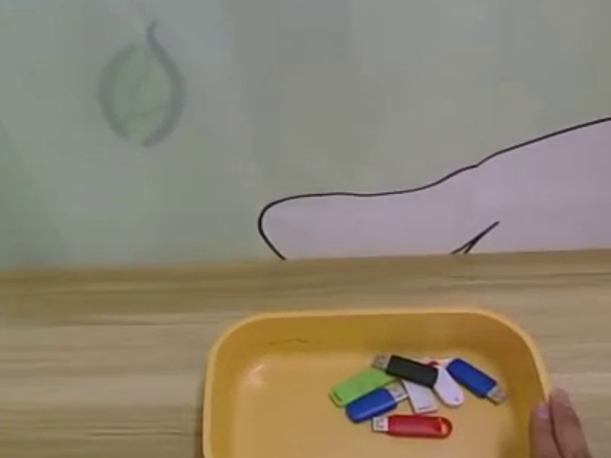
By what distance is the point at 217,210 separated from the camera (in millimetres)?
640

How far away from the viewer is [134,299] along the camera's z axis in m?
0.678

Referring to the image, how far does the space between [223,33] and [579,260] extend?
39.7 cm

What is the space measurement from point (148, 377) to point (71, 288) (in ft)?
0.427

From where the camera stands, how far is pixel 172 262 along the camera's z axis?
0.695 metres

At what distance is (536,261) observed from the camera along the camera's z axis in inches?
27.42

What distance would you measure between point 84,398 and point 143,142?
0.247 metres

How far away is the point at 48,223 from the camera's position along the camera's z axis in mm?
642

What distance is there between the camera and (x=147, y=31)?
0.487 m

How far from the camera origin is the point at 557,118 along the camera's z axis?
569 mm

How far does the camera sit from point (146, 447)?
23.09 inches

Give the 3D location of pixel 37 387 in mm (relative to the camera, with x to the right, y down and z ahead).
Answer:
(-230, 152, 620)

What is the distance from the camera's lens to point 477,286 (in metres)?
0.670

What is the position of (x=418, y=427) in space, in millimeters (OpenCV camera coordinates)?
(85, 168, 587)

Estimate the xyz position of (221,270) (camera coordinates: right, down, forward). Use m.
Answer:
(-0.080, 0.044, 0.700)
